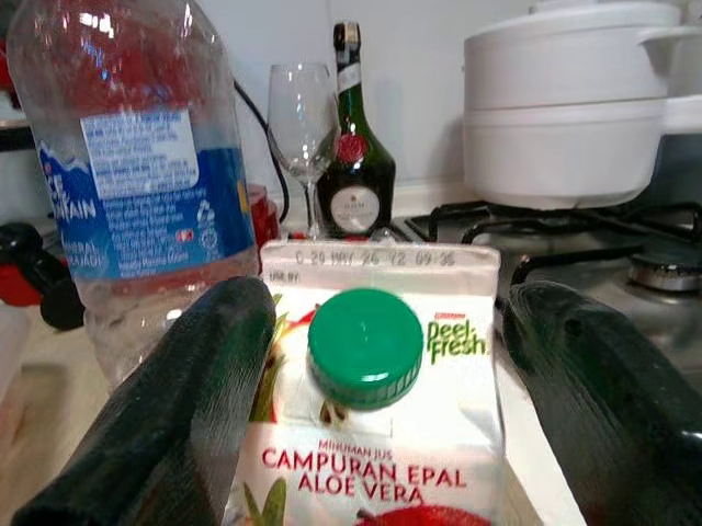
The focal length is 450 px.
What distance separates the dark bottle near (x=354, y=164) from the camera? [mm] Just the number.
484

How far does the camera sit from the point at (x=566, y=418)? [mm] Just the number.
79

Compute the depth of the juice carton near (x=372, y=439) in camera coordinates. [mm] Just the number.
94

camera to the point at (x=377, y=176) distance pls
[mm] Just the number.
495

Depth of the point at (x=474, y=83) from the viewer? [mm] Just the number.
443

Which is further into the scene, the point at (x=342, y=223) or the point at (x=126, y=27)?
point at (x=342, y=223)

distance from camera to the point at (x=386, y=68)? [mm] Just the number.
566

